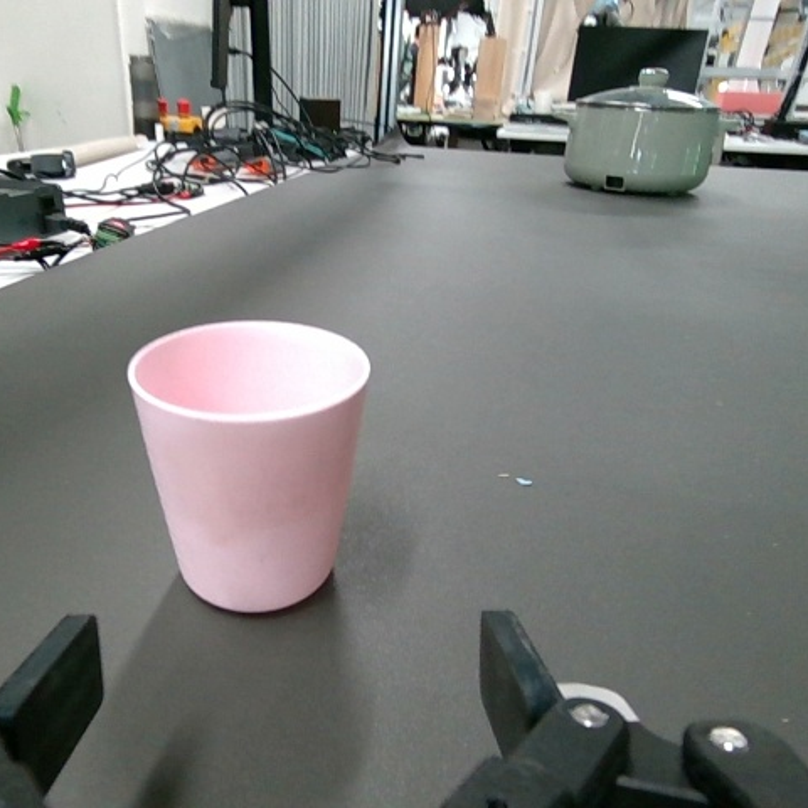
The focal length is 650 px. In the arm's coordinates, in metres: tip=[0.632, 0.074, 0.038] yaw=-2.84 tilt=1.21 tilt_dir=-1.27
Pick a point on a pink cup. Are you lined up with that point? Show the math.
Pink cup: at (271, 504)
Where the gripper would land, going straight down: (297, 747)
Offset right in the picture ≈ -0.008 m
Offset up in the picture ≈ 0.043 m
Picture right, in the arm's axes = (cos(yaw), sin(yaw)) = (cos(-2.84), sin(-2.84)) = (-0.955, -0.297)
Picture up, in the arm's axes = (-sin(yaw), cos(yaw)) = (0.297, -0.955)
Move = offset right * picture right + offset up * picture up = -0.008 * (-0.955, -0.297) + 0.043 * (0.297, -0.955) = (0.020, -0.039) m
Target = tip + move = (0.632, 0.074) + (0.020, -0.039) = (0.652, 0.035) m
Length of the move = sqrt(0.020^2 + (-0.039)^2) = 0.044 m
Lined up (within 0.02 m)? 0.044 >= 0.02, so no
